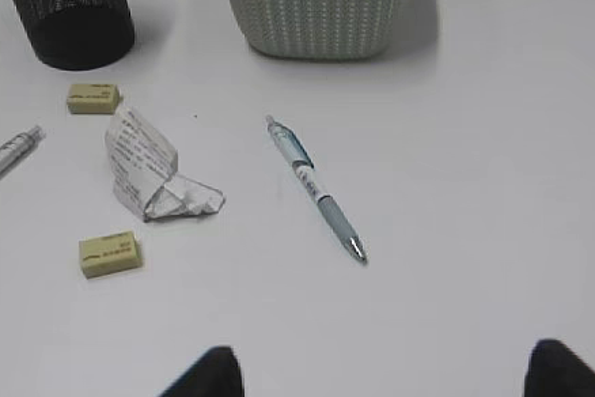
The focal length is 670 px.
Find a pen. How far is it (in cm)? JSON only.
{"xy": [285, 137], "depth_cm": 47.9}
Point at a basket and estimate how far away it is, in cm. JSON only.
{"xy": [318, 7], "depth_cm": 49.2}
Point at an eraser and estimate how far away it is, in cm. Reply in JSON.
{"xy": [113, 253], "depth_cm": 39.9}
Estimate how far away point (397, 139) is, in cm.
49.4
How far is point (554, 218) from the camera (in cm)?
45.6
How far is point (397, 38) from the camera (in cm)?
56.9
